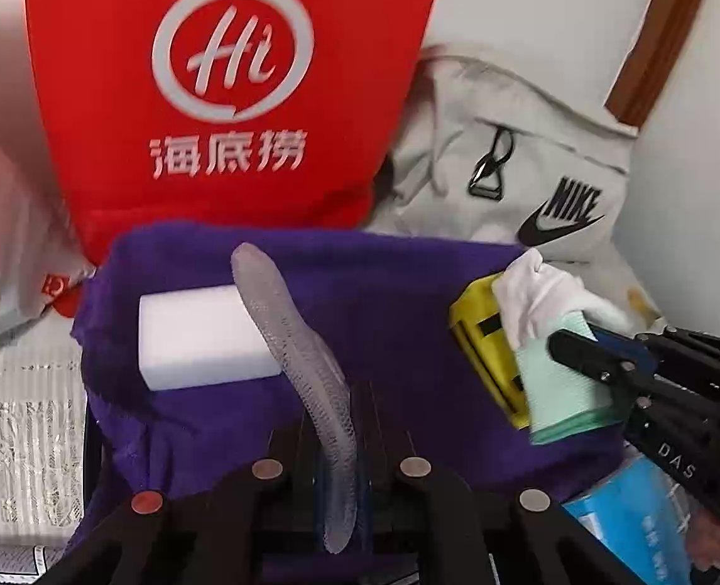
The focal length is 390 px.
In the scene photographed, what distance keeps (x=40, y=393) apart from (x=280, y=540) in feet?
0.700

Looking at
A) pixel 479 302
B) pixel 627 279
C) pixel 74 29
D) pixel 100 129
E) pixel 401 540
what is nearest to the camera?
pixel 401 540

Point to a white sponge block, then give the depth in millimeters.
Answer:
[199, 342], 192 millimeters

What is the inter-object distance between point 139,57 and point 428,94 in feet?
0.714

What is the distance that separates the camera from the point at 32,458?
14.7 cm

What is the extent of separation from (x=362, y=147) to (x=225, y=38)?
117 millimetres

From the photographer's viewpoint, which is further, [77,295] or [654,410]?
[77,295]

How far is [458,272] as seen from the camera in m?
0.308

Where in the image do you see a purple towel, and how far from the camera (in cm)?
[394,311], 27.9 cm

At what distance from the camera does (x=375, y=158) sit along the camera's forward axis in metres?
0.259

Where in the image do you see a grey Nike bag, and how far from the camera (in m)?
(532, 160), 0.296 m

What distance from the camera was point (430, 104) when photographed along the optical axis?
0.934ft

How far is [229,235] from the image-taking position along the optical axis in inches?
9.70

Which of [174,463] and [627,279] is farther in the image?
[627,279]

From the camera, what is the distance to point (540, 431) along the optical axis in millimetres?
185

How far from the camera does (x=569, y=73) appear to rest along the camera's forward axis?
0.424 m

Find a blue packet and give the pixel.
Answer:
(639, 518)

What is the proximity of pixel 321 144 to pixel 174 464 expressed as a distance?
20.7 centimetres

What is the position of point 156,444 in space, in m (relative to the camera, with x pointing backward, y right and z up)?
(-0.169, -0.104, -0.079)

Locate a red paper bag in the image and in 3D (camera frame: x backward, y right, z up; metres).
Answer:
[230,47], at (-0.161, -0.064, 0.126)

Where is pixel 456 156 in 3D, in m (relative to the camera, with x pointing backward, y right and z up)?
(-0.295, 0.080, 0.110)

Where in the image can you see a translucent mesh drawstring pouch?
[281, 323]

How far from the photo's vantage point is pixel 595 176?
0.334 m
